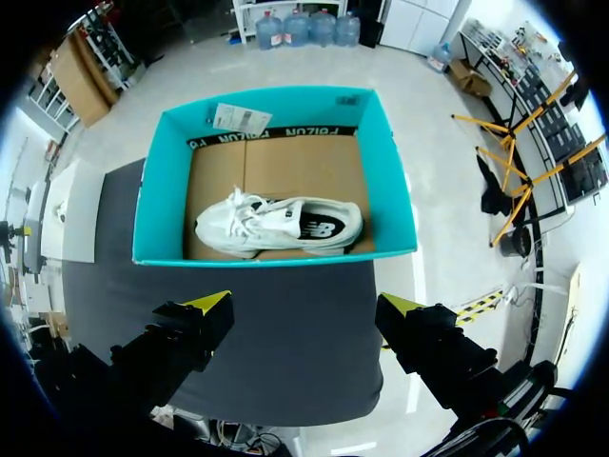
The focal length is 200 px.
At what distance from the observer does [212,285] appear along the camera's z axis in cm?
36.1

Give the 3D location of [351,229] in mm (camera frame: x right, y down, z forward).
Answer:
(65, 8, 288)

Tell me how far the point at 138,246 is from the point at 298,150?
0.36 metres

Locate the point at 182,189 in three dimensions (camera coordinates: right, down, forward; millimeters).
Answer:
(-267, -75, 371)

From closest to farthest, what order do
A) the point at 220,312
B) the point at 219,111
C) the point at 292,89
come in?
the point at 220,312, the point at 292,89, the point at 219,111

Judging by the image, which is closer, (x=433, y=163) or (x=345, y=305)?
(x=345, y=305)

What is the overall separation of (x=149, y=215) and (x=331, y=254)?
316 mm

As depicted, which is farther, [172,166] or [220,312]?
[172,166]

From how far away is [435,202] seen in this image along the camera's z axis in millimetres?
1238

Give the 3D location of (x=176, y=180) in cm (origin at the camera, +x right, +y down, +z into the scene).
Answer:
(-26.8, -9.1, 34.7)

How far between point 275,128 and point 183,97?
189.3 centimetres

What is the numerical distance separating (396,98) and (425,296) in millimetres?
1663

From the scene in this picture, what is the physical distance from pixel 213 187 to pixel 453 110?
2.34 m

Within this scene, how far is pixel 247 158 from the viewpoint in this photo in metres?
0.41

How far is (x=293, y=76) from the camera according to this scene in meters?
1.48

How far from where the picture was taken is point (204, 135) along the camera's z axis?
37.7cm

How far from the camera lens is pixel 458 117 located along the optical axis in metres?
1.41

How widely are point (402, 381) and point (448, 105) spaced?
2561 millimetres

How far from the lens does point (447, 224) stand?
1.21m

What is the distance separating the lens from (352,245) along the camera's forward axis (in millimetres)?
373

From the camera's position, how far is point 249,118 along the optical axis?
0.35 metres

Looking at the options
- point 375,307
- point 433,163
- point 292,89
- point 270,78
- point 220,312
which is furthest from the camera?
point 270,78

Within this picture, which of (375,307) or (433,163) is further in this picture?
(433,163)
